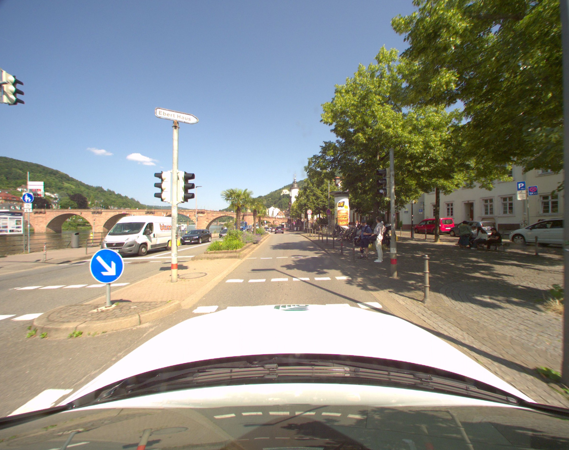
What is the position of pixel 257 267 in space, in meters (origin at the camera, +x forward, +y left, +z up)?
(7.80, 1.12, -1.58)

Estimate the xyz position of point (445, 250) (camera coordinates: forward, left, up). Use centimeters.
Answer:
(1044, -769, -130)

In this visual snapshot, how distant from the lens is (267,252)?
11.8 m

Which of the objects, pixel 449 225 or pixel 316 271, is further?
pixel 449 225

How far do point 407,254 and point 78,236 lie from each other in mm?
21588

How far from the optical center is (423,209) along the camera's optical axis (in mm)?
34907

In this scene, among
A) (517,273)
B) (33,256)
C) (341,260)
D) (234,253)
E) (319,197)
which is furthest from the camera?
(319,197)

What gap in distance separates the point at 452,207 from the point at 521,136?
29839mm

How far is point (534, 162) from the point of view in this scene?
3397 millimetres

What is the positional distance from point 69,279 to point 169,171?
496 centimetres

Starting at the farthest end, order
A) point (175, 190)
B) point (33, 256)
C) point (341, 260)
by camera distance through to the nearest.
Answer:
point (33, 256), point (341, 260), point (175, 190)

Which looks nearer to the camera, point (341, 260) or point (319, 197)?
point (341, 260)

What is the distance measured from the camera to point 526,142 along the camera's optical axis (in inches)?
124

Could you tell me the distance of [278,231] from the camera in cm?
4303

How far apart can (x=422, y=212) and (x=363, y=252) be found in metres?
23.3

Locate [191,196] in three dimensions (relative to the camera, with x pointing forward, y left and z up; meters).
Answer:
(6.04, 2.74, 0.75)

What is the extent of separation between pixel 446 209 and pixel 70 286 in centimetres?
3453

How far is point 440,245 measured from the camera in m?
12.6

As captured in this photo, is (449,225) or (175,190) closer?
(175,190)

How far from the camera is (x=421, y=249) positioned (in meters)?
10.6

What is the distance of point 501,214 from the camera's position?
71.2ft

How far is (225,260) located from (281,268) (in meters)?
3.28

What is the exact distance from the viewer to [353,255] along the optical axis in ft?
27.2
